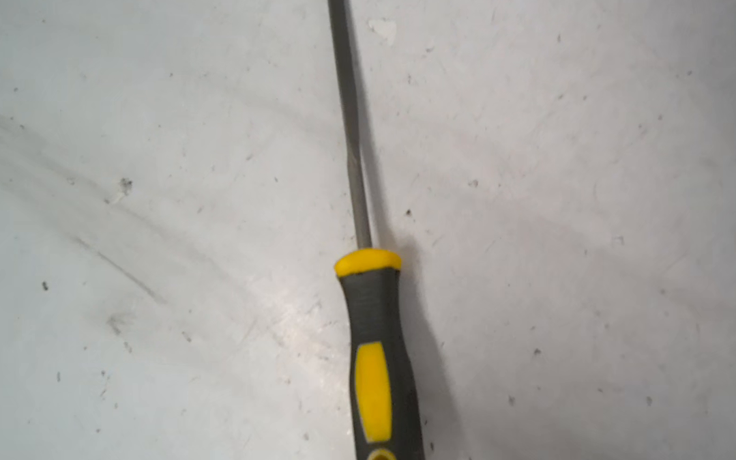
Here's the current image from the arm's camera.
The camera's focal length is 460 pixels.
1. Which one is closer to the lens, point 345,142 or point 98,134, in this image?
point 345,142
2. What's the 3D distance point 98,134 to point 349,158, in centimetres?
8.7
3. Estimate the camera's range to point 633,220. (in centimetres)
10.6
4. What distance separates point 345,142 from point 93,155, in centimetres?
8.6
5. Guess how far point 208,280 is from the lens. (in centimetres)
15.0
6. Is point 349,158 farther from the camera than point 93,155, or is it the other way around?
point 93,155
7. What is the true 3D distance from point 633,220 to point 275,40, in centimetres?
11.1
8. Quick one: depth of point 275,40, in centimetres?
14.9
